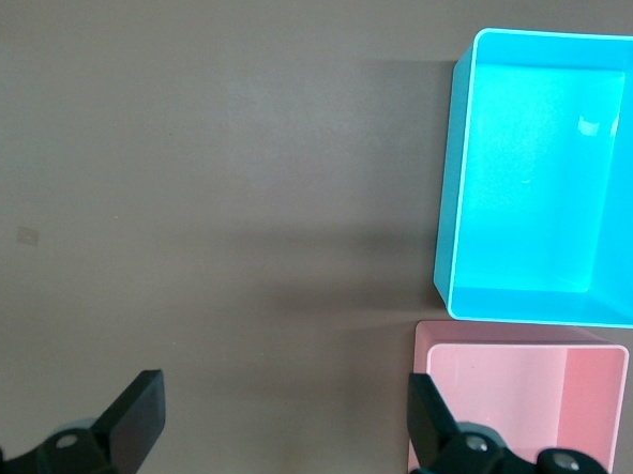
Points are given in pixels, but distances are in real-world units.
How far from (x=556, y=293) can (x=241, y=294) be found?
438mm

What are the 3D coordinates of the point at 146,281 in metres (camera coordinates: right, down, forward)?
(-0.240, 0.063, 0.583)

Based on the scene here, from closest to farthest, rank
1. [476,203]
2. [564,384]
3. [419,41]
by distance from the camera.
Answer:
[419,41]
[476,203]
[564,384]

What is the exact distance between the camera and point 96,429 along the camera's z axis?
115mm

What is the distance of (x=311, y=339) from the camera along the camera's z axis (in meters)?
0.59

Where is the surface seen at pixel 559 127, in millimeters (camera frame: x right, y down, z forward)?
(320, -144, 540)

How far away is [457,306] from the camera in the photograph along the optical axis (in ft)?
1.68

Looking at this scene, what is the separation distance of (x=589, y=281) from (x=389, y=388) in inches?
12.57

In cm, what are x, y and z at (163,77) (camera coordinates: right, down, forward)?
(-20.0, -20.8, 53.6)

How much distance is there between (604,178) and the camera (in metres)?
0.55

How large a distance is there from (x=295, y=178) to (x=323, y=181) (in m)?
0.04

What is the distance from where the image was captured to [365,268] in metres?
0.57

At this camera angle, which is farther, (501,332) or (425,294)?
(425,294)

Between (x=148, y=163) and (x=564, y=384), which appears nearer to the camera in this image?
(x=148, y=163)

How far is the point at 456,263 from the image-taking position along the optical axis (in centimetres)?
57.3

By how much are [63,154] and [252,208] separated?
264 millimetres

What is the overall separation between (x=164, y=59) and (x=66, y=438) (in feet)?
1.73

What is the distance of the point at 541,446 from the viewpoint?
0.61 meters

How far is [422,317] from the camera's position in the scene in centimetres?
58.7

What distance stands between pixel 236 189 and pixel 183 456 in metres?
0.41

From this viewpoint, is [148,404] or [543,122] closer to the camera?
[148,404]

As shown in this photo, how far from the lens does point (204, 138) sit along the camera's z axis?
21.60 inches

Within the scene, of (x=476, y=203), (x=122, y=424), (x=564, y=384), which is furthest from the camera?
(x=564, y=384)
